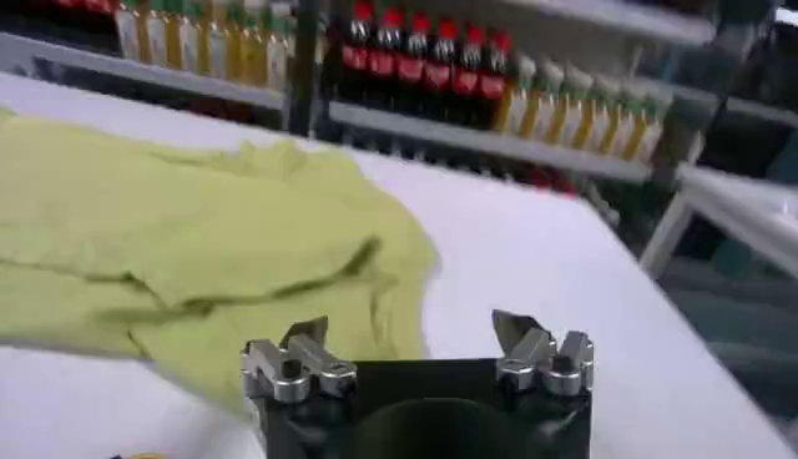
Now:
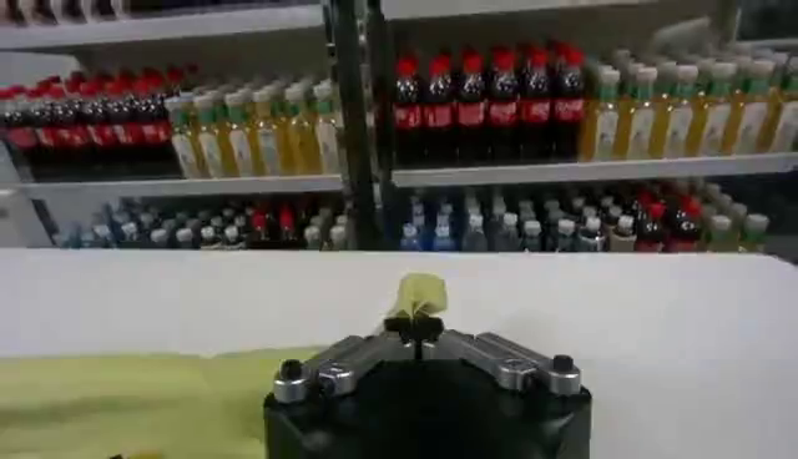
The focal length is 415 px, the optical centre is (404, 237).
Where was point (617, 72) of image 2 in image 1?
[534, 66]
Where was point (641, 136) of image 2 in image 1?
[542, 125]
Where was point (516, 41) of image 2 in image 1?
[463, 19]
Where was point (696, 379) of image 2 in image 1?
[498, 241]
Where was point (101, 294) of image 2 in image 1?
[49, 112]
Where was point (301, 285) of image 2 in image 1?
[235, 144]
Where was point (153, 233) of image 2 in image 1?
hidden
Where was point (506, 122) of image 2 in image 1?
[438, 85]
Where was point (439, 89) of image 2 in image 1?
[387, 40]
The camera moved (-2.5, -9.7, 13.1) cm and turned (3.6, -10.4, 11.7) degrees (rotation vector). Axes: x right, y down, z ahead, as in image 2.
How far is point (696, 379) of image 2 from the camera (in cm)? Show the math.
Match in image 1: (498, 241)
Lens distortion: small
With the camera's turn undone = (498, 241) rotated by (-3.6, 10.4, -11.7) degrees = (583, 240)
Shift in y = 240 - 379 = -139 px
Pixels from centre = 240 - 237 = 3 px
Depth = (focal length * move down - pixels from centre * move ahead) / shift = (415 * (-9.7) - 3 * 13.1) / (-139) = (-4025.5 - 39.3) / (-139) = -4064.8 / (-139) = 29.2 cm
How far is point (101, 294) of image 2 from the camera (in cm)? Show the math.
Match in image 1: (49, 112)
Lens distortion: small
With the camera's turn undone = (49, 112) rotated by (-3.6, 10.4, -11.7) degrees = (153, 211)
Shift in y = 211 - 294 = -83 px
Pixels from centre = 211 - 237 = -26 px
Depth = (focal length * move down - pixels from centre * move ahead) / shift = (415 * (-9.7) - (-26) * 13.1) / (-83) = (-4025.5 - (-340.6)) / (-83) = -3684.9 / (-83) = 44.4 cm
